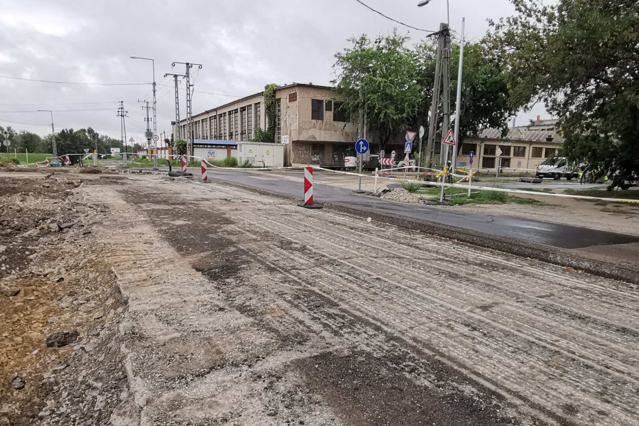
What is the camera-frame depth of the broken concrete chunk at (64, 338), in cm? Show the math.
Edge pixels: (45, 340), (79, 335)
Real size parallel to the image plane ≈ 32.3 cm
Apparent size = sqrt((79 - 45)^2 + (340 - 335)^2) = 34 px
Focal length ≈ 450 px
Distance from the camera = focal length * real size / apparent size = 450 * 32.3 / 34 = 427.5 cm
